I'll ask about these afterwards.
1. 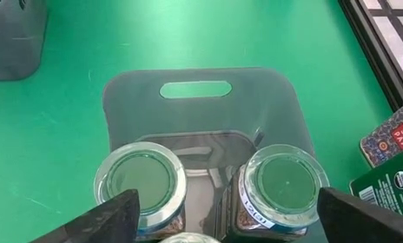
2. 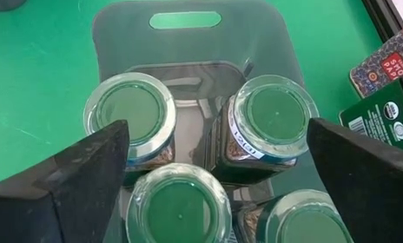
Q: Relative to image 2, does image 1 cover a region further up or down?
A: up
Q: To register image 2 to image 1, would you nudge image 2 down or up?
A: down
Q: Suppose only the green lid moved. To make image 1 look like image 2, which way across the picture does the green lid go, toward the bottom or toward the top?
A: toward the top
